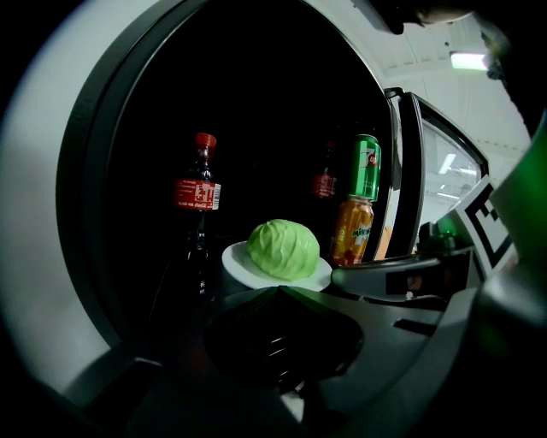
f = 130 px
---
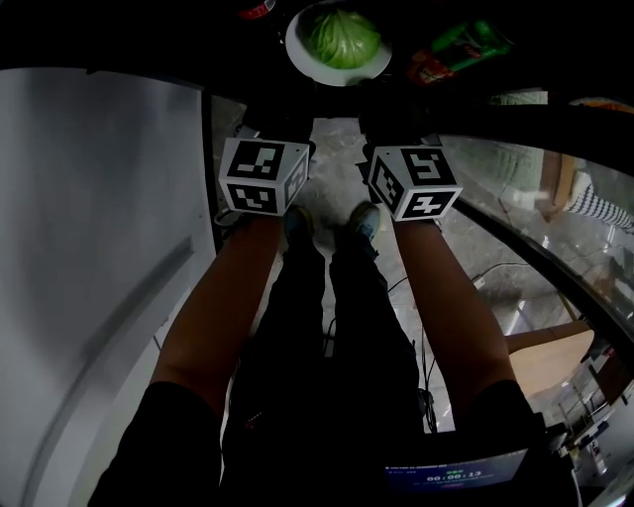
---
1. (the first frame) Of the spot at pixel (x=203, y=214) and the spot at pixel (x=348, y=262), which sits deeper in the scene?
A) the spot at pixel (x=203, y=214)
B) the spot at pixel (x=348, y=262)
B) the spot at pixel (x=348, y=262)
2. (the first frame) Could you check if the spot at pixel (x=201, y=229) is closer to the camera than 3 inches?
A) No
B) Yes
A) No
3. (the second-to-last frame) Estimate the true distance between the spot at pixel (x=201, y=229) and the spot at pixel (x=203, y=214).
0.7 inches.
